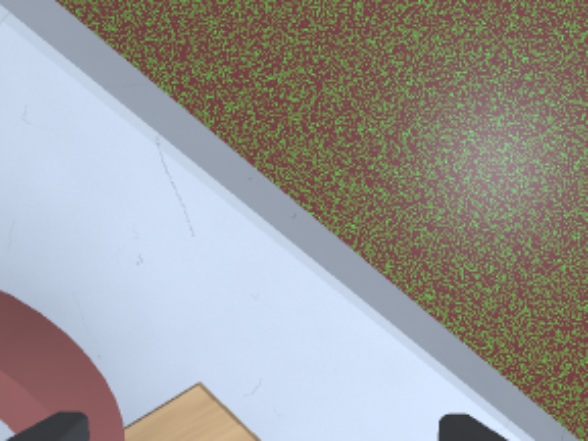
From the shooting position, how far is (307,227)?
0.15 meters

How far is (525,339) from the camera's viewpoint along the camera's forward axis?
0.88 m

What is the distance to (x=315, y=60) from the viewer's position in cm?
75.7

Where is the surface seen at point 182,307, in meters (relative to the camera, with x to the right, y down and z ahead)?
(-0.032, 0.025, 0.149)

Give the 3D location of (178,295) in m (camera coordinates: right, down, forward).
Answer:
(-0.033, 0.021, 0.148)

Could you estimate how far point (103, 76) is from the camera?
134 millimetres

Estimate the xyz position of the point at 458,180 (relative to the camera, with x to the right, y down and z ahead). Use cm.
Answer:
(24.3, -5.6, 79.2)

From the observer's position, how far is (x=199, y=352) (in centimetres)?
15.5

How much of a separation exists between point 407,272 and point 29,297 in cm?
75.6

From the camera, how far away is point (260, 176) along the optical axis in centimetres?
15.6

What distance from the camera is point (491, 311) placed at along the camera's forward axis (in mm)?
866

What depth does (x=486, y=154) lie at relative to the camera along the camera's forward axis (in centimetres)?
77.2

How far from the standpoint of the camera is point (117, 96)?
13.2 cm
